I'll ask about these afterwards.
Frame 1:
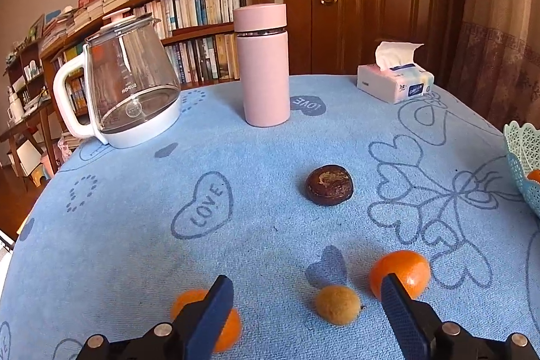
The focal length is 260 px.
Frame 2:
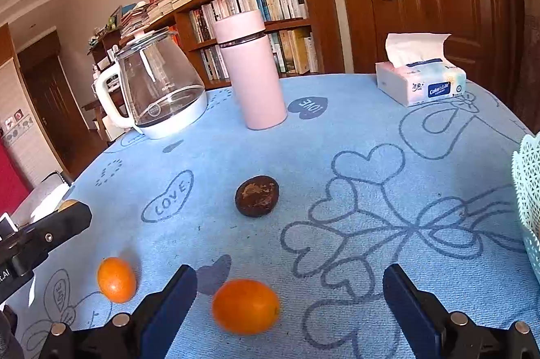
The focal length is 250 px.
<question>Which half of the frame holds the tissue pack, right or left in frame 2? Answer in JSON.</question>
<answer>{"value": "right"}</answer>
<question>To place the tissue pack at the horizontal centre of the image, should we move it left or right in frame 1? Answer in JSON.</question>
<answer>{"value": "left"}</answer>
